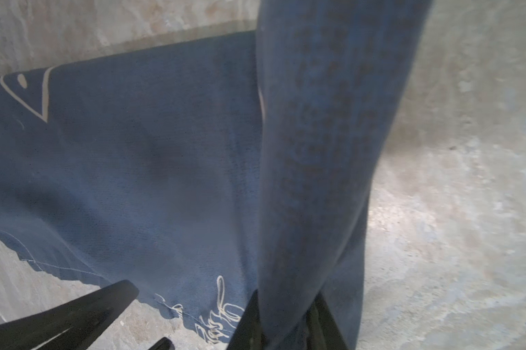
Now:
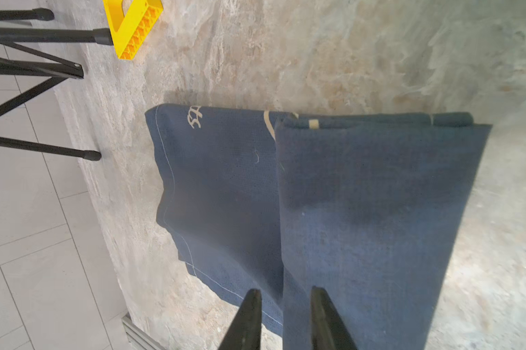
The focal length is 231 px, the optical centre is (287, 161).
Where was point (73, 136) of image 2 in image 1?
out of view
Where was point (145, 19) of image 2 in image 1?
out of view
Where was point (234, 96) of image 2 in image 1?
[55, 38]
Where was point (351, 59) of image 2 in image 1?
out of view
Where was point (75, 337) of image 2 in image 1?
out of view
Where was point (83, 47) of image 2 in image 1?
out of view
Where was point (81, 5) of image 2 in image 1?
out of view
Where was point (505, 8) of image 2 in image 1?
out of view
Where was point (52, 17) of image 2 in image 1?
out of view
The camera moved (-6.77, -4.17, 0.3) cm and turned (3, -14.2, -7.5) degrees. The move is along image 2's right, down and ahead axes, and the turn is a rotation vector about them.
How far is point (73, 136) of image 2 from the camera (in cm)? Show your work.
Same point in image 1: out of view, so can't triangulate
Depth by eye ≈ 56.7 cm
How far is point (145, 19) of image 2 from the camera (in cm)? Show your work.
Same point in image 1: out of view, so can't triangulate
Depth by eye ≈ 25.7 cm
